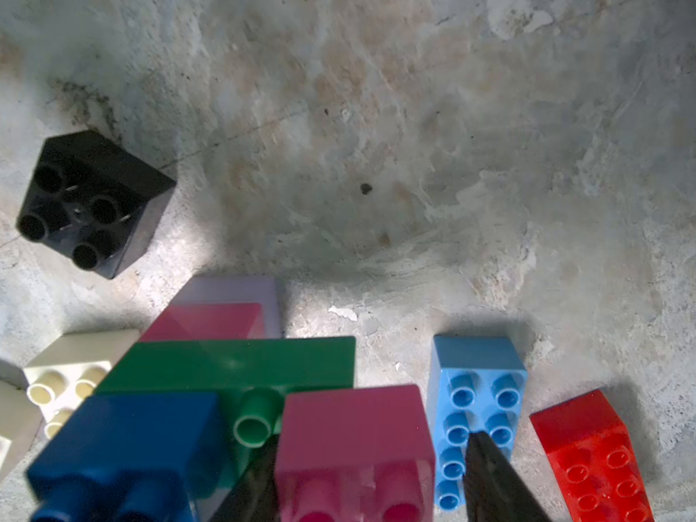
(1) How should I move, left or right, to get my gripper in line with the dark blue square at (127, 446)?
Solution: Left
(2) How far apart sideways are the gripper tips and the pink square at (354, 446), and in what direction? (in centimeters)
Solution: Left: 0.4 centimetres
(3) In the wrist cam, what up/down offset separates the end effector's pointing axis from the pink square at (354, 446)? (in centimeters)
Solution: Up: 1.8 centimetres
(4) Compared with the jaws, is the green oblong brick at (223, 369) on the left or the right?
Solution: Left
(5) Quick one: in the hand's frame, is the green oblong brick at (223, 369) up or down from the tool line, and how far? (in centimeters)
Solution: Up: 1.4 centimetres
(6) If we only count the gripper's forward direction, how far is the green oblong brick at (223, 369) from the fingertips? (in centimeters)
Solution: Approx. 1.1 centimetres
